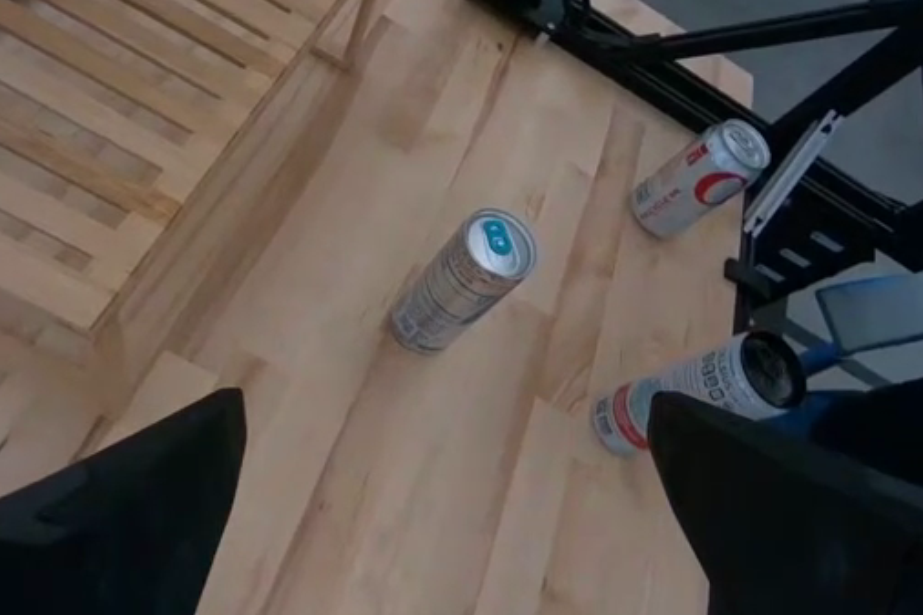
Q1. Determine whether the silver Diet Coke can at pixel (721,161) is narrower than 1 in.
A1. No.

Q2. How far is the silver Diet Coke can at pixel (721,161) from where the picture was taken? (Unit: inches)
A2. 21 in.

